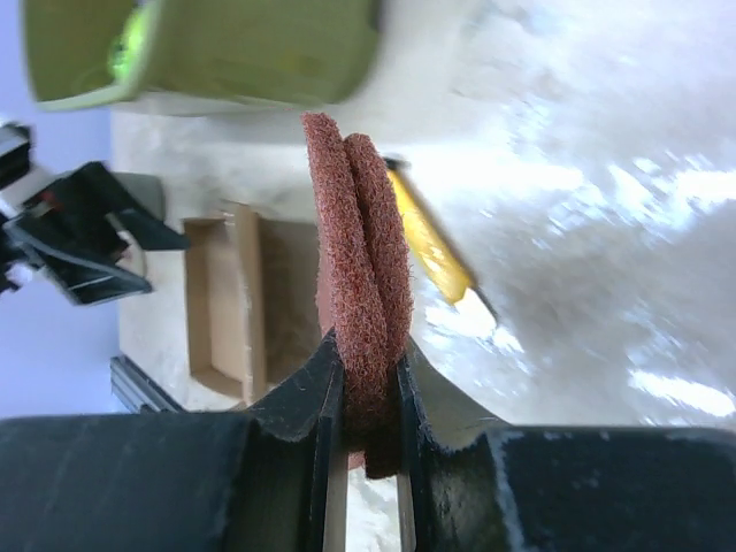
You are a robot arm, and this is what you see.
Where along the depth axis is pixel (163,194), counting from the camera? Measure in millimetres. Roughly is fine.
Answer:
Around 659 millimeters.
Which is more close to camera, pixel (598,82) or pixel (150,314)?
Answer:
Should be pixel (598,82).
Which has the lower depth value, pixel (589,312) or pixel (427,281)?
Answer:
Pixel (589,312), by the look of it.
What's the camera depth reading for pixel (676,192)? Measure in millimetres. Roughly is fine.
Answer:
It's 216 millimeters away.
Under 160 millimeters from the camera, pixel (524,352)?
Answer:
nope
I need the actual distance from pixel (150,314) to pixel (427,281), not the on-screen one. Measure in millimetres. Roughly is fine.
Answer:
Around 590 millimeters.
